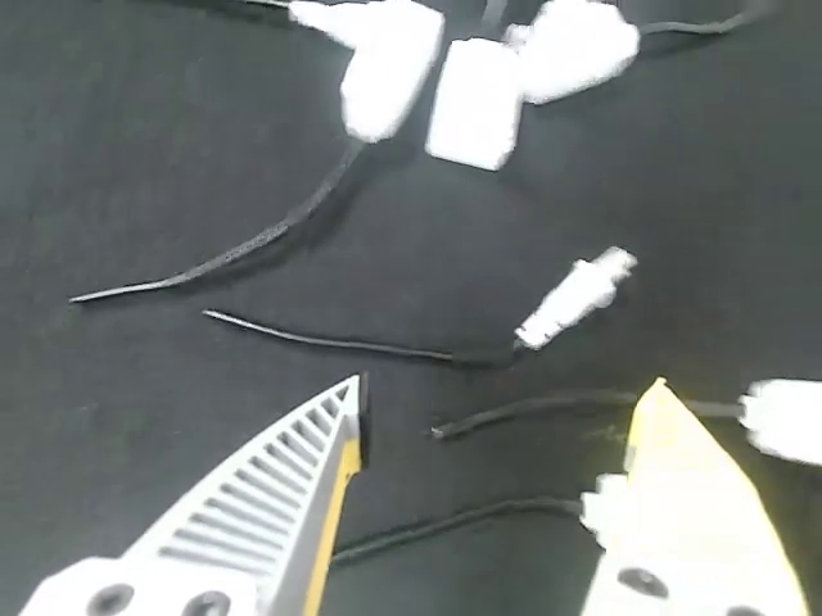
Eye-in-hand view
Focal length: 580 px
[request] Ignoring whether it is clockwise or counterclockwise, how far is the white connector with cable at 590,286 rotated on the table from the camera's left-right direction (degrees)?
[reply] 43°
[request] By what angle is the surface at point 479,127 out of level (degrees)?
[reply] 31°
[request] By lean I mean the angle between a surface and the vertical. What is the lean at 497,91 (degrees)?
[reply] 67°
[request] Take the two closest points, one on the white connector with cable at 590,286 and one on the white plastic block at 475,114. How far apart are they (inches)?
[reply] 2.1 inches
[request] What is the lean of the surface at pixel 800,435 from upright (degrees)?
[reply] 76°
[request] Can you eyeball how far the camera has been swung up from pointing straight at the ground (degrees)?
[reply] 15°
